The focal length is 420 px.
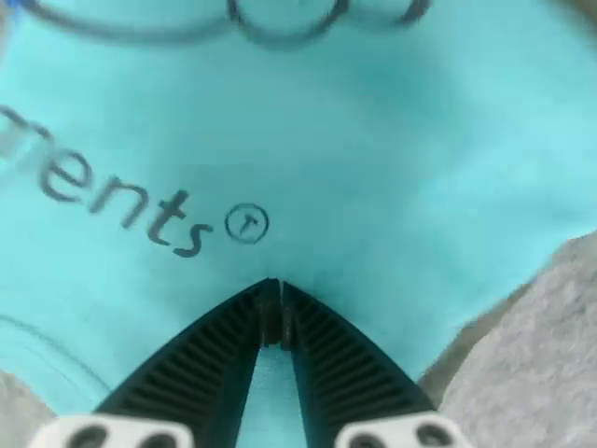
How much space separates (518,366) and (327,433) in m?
0.17

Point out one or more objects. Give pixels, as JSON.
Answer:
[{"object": "teal shirt", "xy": [326, 140]}]

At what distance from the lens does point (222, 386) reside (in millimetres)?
89

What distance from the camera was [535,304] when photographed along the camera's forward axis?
19.7 centimetres

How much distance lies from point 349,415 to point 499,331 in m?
0.15

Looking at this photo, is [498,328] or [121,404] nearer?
[121,404]

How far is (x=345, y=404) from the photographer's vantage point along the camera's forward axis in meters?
0.08

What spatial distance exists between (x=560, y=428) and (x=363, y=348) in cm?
18.7

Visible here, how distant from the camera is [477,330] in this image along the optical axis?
20.3cm

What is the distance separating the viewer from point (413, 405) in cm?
8.4

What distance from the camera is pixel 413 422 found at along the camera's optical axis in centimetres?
7.6

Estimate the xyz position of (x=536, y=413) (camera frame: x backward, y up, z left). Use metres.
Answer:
(-0.218, -0.097, -0.118)

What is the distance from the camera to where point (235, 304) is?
0.387 feet

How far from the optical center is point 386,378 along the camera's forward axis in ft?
0.30

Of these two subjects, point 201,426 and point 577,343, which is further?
point 577,343

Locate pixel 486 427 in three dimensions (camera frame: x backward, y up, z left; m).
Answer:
(-0.223, -0.107, -0.094)

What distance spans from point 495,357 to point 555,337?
0.03m

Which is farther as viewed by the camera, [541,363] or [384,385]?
[541,363]
